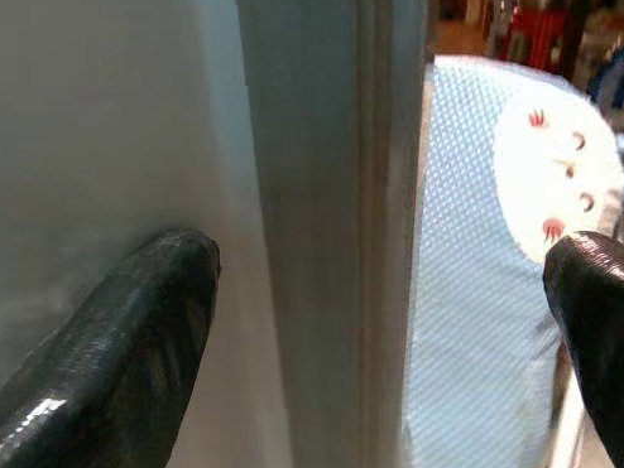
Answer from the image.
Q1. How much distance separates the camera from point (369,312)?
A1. Its depth is about 12.1 centimeters.

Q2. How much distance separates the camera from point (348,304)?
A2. Its depth is about 12.0 centimeters.

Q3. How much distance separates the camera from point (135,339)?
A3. Its depth is about 6.7 centimeters.

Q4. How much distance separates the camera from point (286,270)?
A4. Its depth is about 11.6 centimeters.

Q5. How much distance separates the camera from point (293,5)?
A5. Its depth is about 8.3 centimeters.

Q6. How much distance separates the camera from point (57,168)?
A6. Its depth is about 8.7 centimeters.

